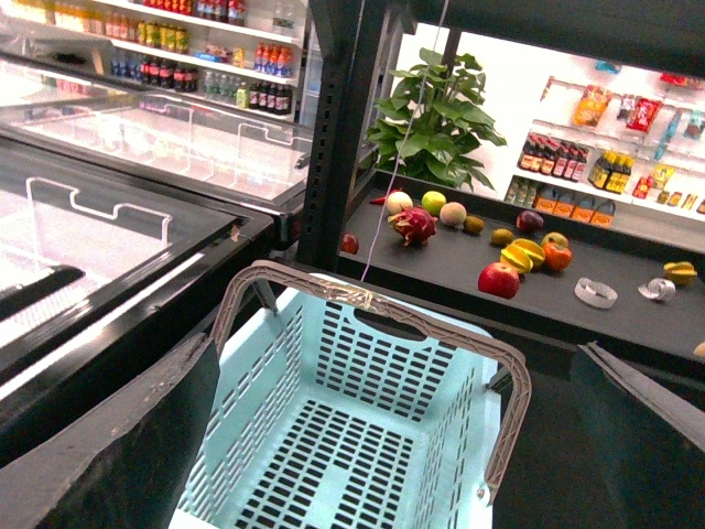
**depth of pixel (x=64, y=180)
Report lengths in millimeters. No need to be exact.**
About 922 mm

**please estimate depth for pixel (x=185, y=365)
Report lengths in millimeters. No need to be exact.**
About 83 mm

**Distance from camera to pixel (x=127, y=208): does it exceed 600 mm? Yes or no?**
Yes

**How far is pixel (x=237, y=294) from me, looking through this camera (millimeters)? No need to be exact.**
About 409 mm

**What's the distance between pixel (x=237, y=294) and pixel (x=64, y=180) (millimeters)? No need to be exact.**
About 749 mm

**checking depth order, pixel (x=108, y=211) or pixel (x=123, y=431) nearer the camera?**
Pixel (x=123, y=431)

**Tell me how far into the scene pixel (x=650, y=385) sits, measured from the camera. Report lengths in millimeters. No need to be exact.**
About 83 mm

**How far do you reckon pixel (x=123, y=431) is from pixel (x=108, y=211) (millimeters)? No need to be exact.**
About 970 mm

